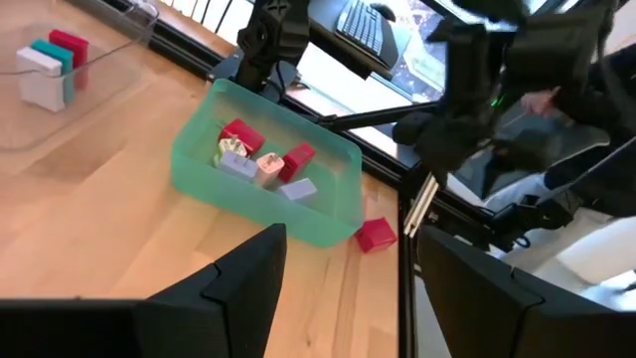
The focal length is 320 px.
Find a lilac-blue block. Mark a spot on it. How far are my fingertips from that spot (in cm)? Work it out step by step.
Where the fingertips would meet: pixel (350, 238), depth ≈ 11.0 cm
Lilac-blue block: pixel (237, 165), depth ≈ 40.3 cm
Forward = object depth − fingertip depth = 40.3 − 11.0 = 29.3 cm
Right of the fingertips ≈ -11.5 cm
Down from the fingertips ≈ -4.0 cm
Straight-line distance = √(forward² + right² + down²) = √(29.3² + (-11.5)² + (-4.0)²) = 31.7 cm
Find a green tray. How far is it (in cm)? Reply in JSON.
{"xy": [323, 220], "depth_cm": 41.0}
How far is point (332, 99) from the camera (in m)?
0.764
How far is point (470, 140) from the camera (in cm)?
35.0
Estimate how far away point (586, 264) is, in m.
2.769
